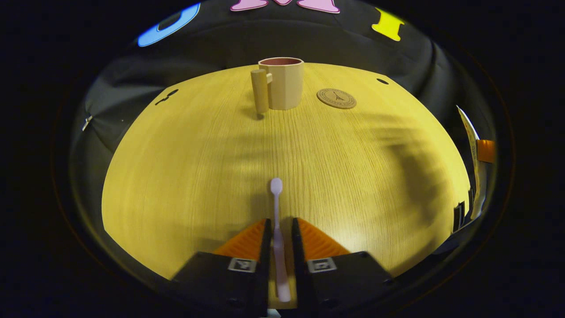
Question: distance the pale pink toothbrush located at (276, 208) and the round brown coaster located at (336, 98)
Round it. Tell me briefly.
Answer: Looks like 11 in.

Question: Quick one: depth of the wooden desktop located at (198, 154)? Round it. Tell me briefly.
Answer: Maybe 8 in.

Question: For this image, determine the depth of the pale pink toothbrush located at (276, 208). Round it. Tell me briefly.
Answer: About 6 in.

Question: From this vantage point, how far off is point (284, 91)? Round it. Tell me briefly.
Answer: Looks like 8 in.

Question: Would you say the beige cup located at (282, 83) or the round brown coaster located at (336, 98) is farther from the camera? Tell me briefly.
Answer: I'd go with the round brown coaster.

